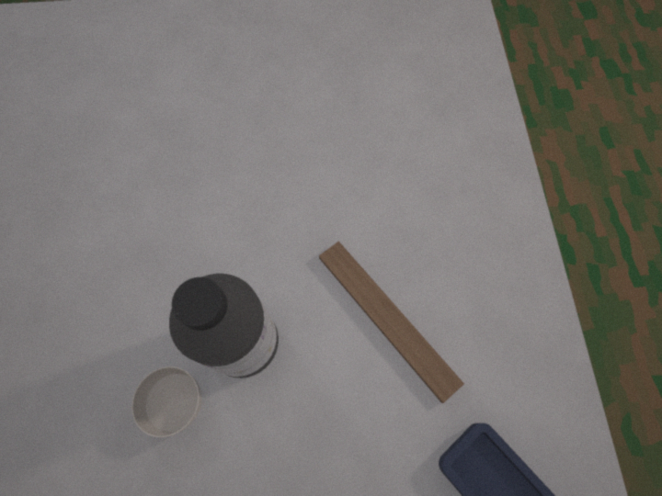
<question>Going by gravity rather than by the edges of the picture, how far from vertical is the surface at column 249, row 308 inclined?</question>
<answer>about 35 deg</answer>
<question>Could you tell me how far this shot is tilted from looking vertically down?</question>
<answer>about 22 deg</answer>
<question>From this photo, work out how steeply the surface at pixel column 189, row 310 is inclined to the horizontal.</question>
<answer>about 0 deg</answer>
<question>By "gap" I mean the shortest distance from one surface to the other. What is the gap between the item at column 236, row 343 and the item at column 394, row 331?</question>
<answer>about 6.8 centimetres</answer>
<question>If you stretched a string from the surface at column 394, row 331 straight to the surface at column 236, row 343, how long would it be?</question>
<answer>about 14.8 centimetres</answer>
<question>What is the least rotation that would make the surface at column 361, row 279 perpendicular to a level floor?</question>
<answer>about 90 deg</answer>
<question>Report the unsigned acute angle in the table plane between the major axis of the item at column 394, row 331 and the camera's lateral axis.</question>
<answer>about 51 deg</answer>
